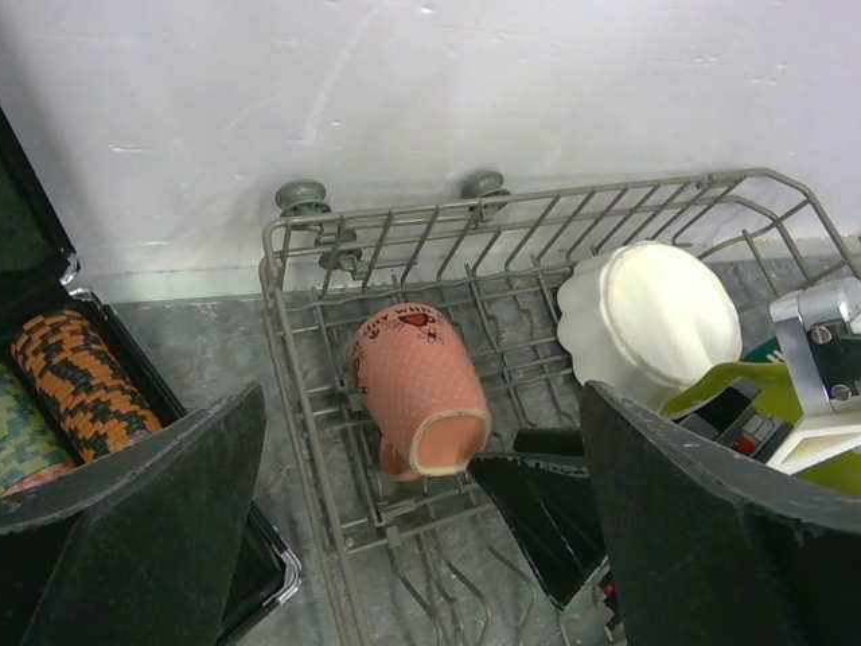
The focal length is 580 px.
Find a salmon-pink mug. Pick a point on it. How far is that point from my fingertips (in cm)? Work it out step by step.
Where the fingertips would meet: pixel (422, 397), depth ≈ 14.9 cm
Salmon-pink mug: pixel (415, 373), depth ≈ 30.1 cm
Forward = object depth - fingertip depth = 30.1 - 14.9 = 15.2 cm
Right of the fingertips ≈ -0.6 cm
Down from the fingertips ≈ 0.7 cm
Distance = √(forward² + right² + down²) = √(15.2² + (-0.6)² + 0.7²) = 15.2 cm
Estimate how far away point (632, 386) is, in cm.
39.6
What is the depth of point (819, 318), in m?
0.180
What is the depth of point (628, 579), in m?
0.116
